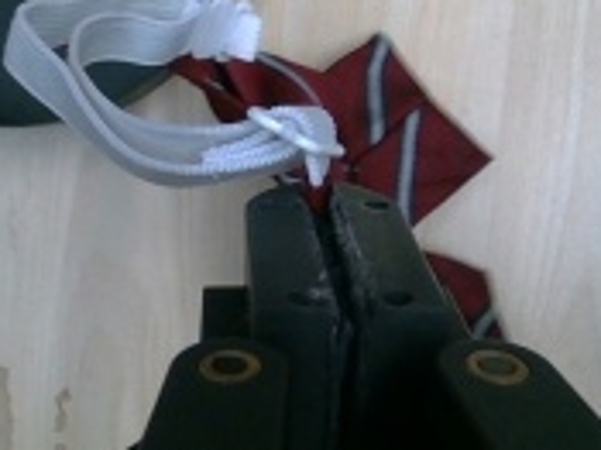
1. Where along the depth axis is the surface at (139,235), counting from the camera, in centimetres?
27.9
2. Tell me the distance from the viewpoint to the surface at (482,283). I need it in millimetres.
279
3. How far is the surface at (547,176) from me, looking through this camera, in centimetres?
27.5
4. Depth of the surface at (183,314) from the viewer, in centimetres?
28.3
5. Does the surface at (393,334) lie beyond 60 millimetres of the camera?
Yes
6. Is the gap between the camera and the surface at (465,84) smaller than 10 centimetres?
No
